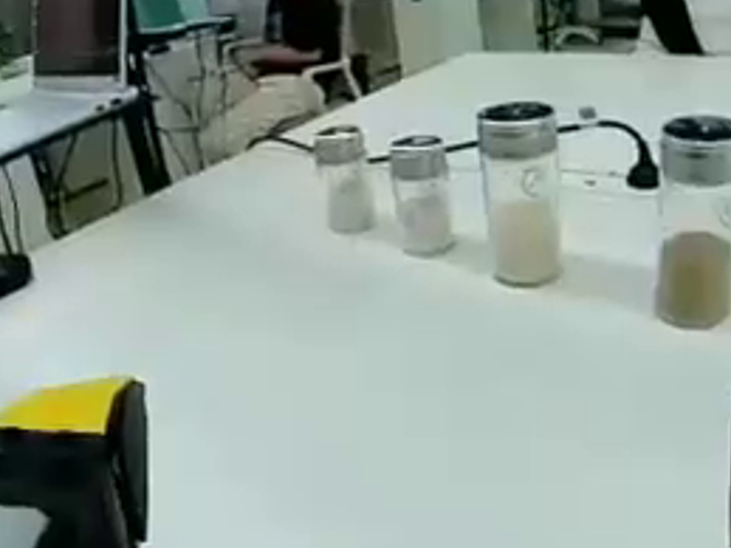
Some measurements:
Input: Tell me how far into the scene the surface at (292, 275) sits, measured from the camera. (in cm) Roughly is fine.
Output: around 50 cm
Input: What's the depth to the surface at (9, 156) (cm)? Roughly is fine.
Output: around 59 cm
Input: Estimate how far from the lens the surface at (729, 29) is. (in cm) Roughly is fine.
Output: around 92 cm
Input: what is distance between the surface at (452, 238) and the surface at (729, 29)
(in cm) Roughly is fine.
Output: around 87 cm
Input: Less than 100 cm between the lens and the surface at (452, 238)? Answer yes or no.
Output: yes
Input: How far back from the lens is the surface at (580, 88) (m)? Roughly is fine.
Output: around 0.84 m
